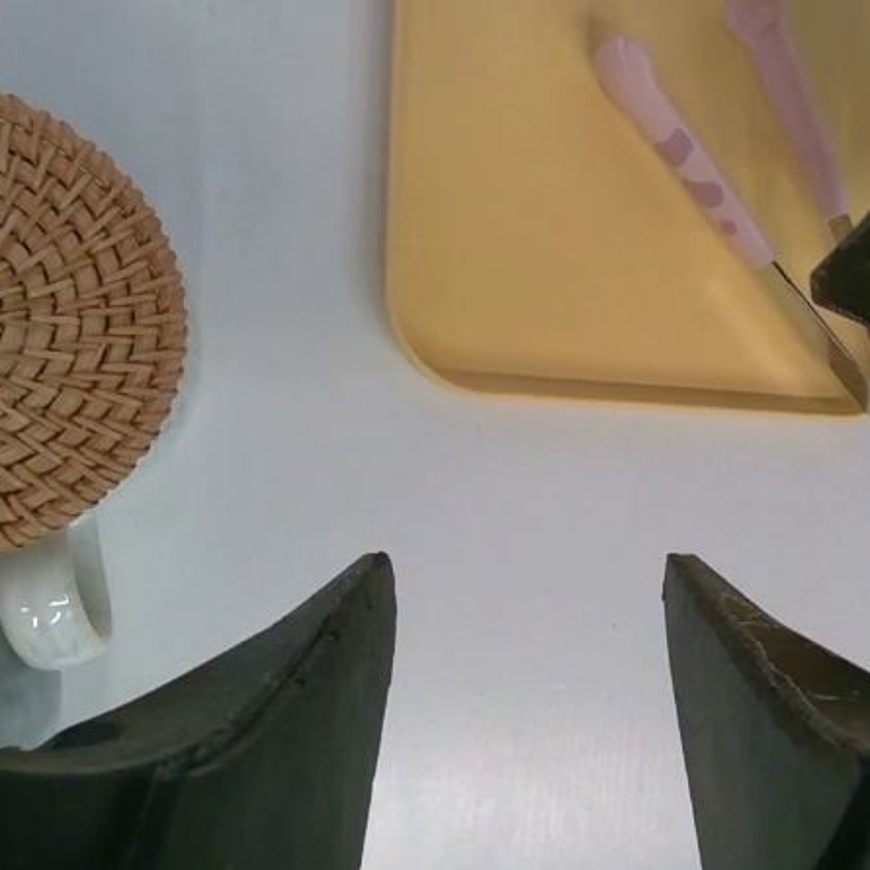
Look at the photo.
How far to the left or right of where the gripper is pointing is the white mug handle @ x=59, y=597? About 10.7 centimetres to the left.
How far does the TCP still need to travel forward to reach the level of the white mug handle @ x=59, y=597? It's 1.7 centimetres.
